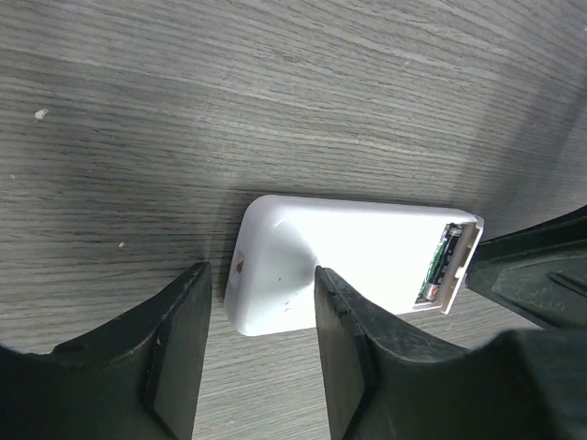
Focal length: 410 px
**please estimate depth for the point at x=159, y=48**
0.112 meters, roughly.

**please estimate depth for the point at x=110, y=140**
Somewhere near 0.114 meters.

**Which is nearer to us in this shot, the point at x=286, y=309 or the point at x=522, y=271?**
Closer: the point at x=286, y=309

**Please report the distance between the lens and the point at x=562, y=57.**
Close to 0.223 meters.

